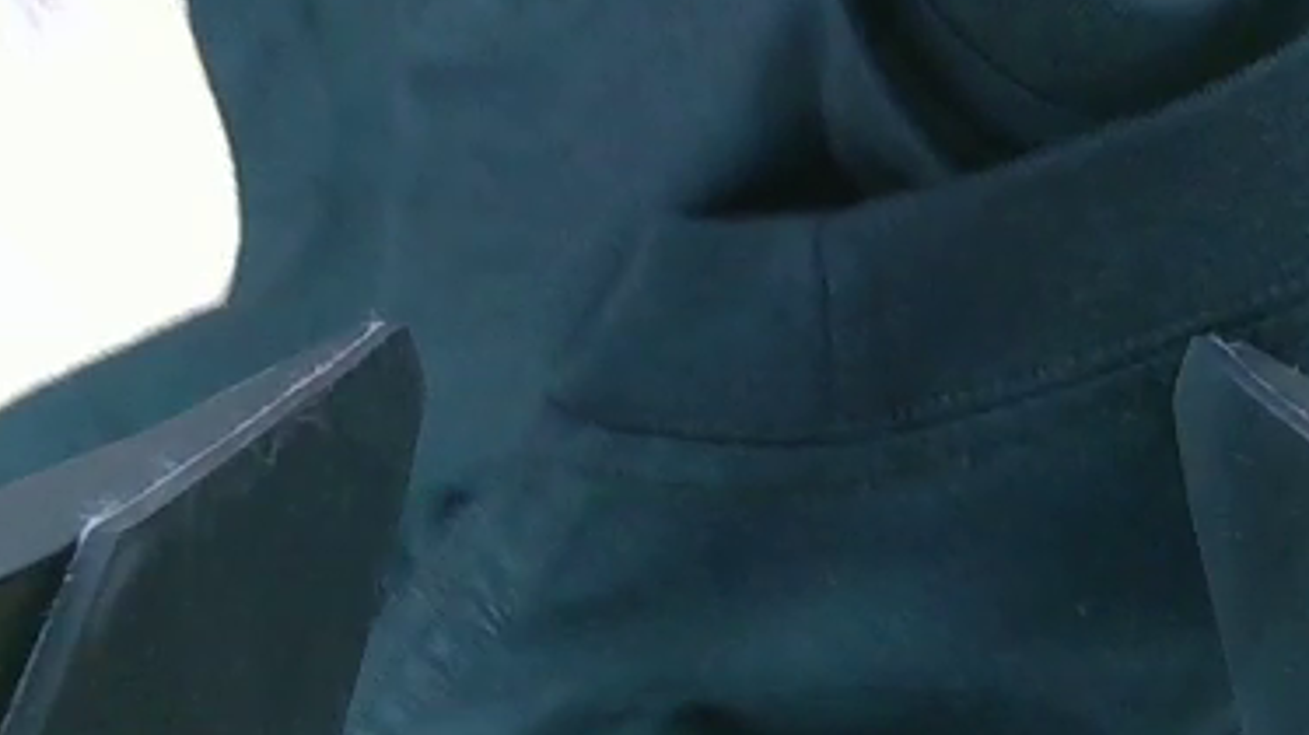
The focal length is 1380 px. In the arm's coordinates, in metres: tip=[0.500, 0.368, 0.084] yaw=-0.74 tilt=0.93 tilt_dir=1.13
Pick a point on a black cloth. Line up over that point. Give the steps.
Black cloth: pixel (803, 75)
Where the gripper would land: (943, 315)
Offset right in the picture: about -0.015 m
Offset up in the picture: about 0.035 m
Picture right, in the arm's axes = (cos(yaw), sin(yaw)) = (cos(-0.74), sin(-0.74)) = (0.738, -0.674)
Picture up, in the arm's axes = (-sin(yaw), cos(yaw)) = (0.674, 0.738)
Move = offset right * picture right + offset up * picture up = -0.015 * (0.738, -0.674) + 0.035 * (0.674, 0.738) = (0.013, 0.036) m
Target = tip + move = (0.500, 0.368) + (0.013, 0.036) = (0.513, 0.404) m
Distance to move = sqrt(0.013^2 + 0.036^2) = 0.038 m
Lined up before moving (within 0.02 m)? 0.038 >= 0.02, so no
